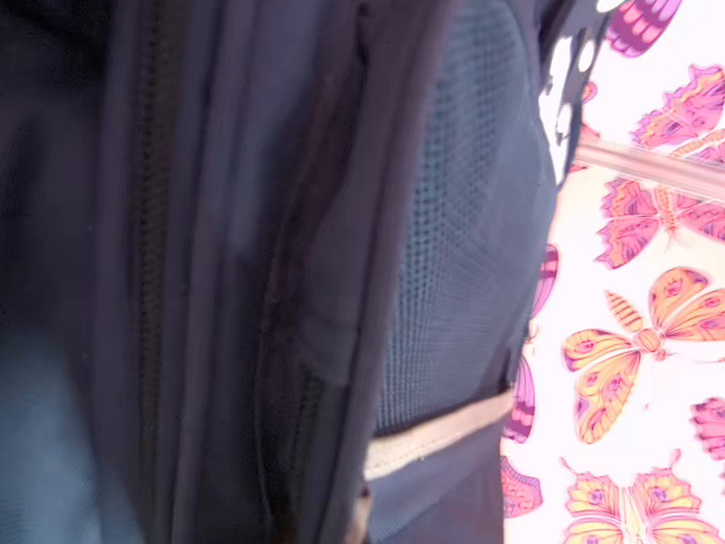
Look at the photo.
**Question:** For this image, is the camera closer to the spot at pixel x=345, y=523 or not, when compared with the spot at pixel x=675, y=80? True or false?
**Answer:** true

**Question:** Guess how far the spot at pixel x=570, y=282 is from the lens.
**Answer:** approx. 756 mm

**Question:** For this image, determine the depth of the spot at pixel x=644, y=61.
**Answer:** approx. 612 mm

**Question:** So how far away from us is the spot at pixel x=316, y=42 in this picture?
**Answer:** approx. 63 mm

**Question:** Determine whether the spot at pixel x=530, y=541 is located at a distance greater than 390 mm from the camera. True or false?
**Answer:** true

**Question:** I'd like the distance from the camera to the spot at pixel x=276, y=532.
**Answer:** approx. 75 mm

**Question:** How far are the spot at pixel x=316, y=42 and the spot at pixel x=530, y=541 from each other?
**Answer:** approx. 772 mm

